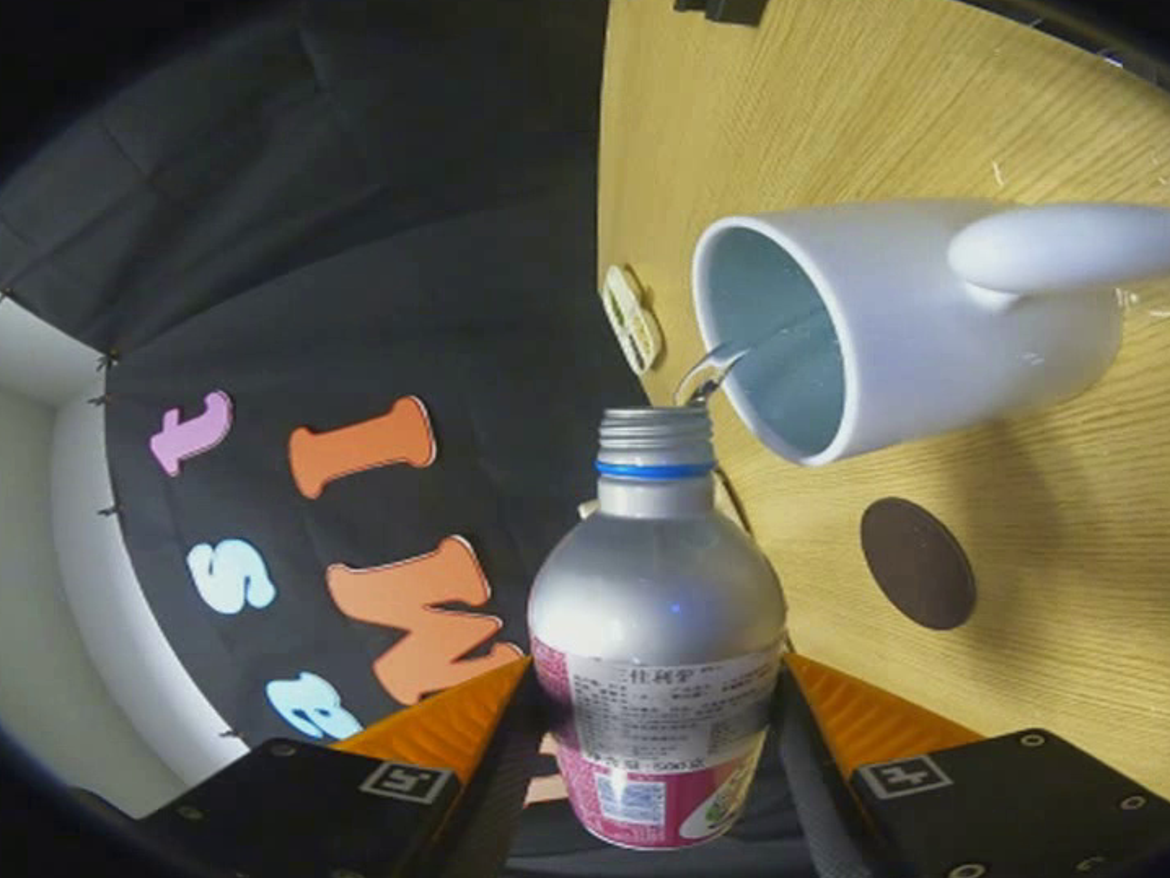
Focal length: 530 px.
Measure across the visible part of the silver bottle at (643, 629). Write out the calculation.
Real size ≈ 5.9 cm
Edge pixels: (530, 636), (786, 621)
Size in pixels = √((786 - 530)² + (636 - 621)²) = 256 px
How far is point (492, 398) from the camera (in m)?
1.00
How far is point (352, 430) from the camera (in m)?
0.95
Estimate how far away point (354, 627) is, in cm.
93.7
